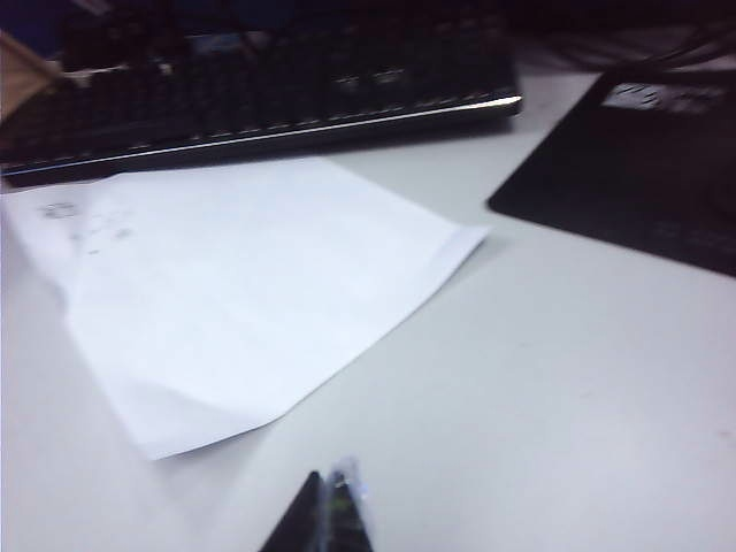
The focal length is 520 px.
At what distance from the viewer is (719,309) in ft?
0.79

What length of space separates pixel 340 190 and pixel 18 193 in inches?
11.25

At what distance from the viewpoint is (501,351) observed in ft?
0.80

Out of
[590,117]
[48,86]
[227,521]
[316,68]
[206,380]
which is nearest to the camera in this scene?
[227,521]

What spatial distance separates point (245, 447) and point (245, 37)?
0.43 m

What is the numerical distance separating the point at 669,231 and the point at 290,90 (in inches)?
11.37

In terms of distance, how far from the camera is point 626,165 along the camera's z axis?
1.092 feet

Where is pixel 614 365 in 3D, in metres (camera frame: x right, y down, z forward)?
(0.105, 0.040, 0.229)

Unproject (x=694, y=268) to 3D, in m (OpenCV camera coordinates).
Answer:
(0.160, -0.003, 0.263)

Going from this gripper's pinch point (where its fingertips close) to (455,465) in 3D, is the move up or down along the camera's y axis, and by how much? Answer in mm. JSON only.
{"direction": "down", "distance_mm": 38}

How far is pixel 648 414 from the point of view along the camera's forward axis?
21.0 centimetres

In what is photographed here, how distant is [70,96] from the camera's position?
47.4cm

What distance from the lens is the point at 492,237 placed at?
305mm

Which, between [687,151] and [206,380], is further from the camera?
[687,151]

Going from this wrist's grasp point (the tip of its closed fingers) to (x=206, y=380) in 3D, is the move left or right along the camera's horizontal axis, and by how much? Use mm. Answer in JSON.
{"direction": "left", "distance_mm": 74}

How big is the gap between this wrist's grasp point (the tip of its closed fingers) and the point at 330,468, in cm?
12.6

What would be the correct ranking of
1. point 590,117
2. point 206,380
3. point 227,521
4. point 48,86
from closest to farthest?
point 227,521
point 206,380
point 590,117
point 48,86

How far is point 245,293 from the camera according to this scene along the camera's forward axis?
0.30 meters

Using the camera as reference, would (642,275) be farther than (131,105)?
No

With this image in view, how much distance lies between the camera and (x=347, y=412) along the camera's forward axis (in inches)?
9.16

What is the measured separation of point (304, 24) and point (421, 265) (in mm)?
339

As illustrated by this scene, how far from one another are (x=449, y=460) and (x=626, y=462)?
0.07 m

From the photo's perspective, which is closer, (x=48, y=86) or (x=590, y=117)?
(x=590, y=117)

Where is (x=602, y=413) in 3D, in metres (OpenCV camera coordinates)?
(0.092, 0.056, 0.213)

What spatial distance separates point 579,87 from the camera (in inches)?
16.67

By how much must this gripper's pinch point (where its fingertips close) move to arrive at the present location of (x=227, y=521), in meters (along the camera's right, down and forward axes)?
(-0.049, 0.059, 0.109)

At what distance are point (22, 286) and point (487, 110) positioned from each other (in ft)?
1.09
